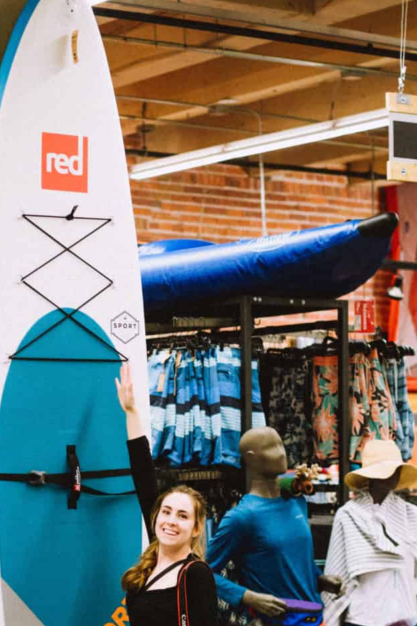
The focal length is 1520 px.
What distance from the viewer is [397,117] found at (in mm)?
6416

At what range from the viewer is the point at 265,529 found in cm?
586

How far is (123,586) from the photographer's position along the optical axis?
4869 millimetres

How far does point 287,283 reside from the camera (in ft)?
22.3

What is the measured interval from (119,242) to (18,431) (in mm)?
818

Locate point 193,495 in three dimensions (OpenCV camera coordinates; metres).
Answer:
(-0.05, 0.58, 4.81)

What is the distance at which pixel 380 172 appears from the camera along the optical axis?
47.7 feet

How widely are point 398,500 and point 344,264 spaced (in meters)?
1.08

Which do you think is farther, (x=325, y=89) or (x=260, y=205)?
(x=260, y=205)

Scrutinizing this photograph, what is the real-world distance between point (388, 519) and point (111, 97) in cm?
206

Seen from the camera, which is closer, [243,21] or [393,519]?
[393,519]

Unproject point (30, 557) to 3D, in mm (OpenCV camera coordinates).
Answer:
(-595, 820, 5038)

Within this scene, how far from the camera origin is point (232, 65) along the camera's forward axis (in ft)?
36.7

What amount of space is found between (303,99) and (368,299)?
301 cm

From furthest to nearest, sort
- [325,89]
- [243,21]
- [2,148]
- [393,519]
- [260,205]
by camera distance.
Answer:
[260,205] → [325,89] → [243,21] → [393,519] → [2,148]

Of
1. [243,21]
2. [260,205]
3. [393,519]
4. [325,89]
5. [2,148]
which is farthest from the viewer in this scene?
[260,205]

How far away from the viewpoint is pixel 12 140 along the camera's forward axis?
5189mm

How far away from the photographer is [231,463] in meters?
6.56

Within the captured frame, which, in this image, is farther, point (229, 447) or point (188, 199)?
point (188, 199)

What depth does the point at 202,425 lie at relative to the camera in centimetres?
661

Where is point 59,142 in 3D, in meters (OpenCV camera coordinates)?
(-0.52, -0.59, 5.33)

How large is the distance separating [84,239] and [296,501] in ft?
4.67

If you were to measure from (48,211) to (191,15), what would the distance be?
4.03 m
